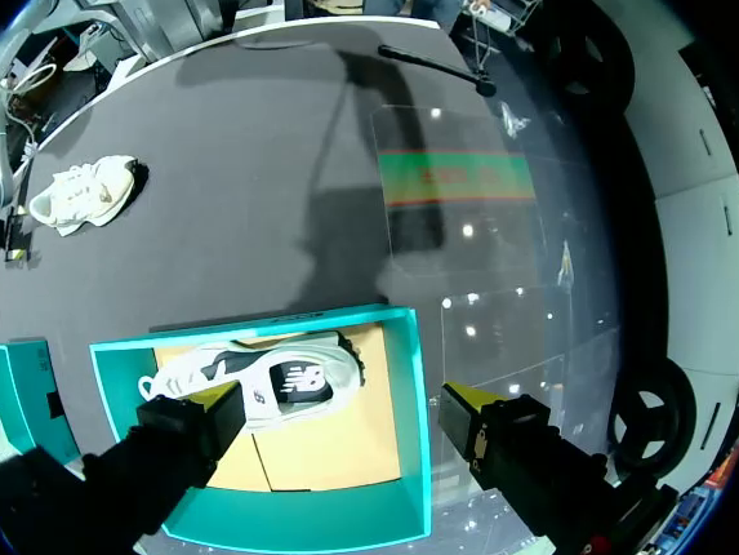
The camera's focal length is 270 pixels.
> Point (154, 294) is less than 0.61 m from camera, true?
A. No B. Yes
B. Yes
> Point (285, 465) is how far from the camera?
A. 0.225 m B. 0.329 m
B. 0.329 m
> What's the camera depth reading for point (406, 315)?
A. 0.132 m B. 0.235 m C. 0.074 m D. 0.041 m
B. 0.235 m
